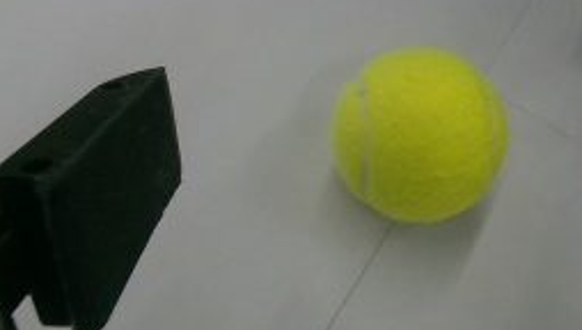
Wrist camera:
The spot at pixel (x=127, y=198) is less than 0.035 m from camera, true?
no
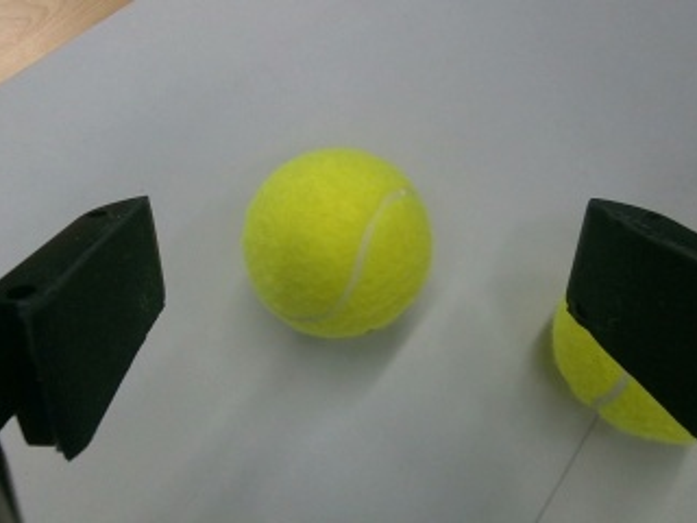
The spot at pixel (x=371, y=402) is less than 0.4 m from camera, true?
yes
